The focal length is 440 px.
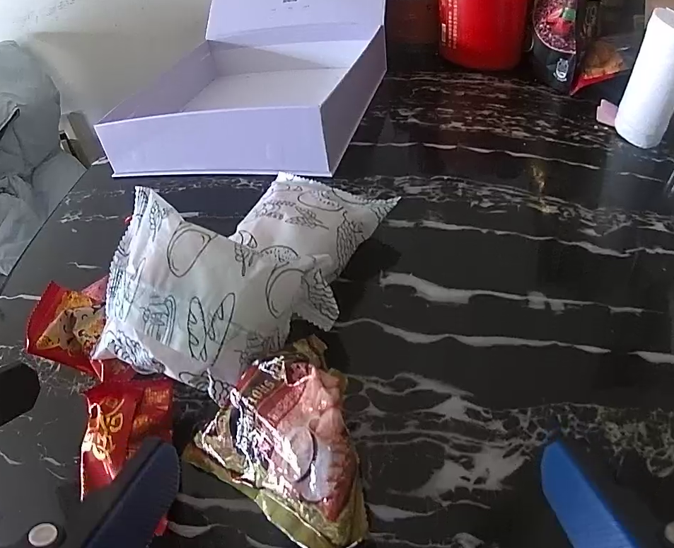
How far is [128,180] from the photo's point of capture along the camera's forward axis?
1.219ft

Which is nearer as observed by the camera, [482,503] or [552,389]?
[482,503]

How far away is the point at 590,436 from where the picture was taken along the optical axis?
6.62 inches

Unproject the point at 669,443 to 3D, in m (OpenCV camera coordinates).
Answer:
(0.163, 0.080, 0.155)

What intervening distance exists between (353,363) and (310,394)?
65 millimetres

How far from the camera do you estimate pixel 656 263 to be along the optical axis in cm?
23.1

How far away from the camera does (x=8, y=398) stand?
0.376 ft

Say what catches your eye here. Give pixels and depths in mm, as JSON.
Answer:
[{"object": "open lavender box", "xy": [236, 121], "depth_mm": 305}, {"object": "paper roll", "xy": [657, 78], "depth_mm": 274}, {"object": "white printed bread bag", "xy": [215, 284], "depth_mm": 178}]

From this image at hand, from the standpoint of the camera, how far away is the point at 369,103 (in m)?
0.402

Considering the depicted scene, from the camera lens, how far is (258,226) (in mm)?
231

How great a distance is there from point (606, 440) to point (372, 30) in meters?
0.444

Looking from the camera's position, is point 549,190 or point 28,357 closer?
point 28,357

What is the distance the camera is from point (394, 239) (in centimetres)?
27.0

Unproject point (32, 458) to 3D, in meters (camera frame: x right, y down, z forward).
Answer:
(-0.181, 0.102, 0.192)

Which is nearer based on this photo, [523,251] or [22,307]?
[523,251]

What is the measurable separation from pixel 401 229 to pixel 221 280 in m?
0.136

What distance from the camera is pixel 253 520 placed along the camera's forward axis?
6.50 inches

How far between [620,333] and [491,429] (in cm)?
9.8
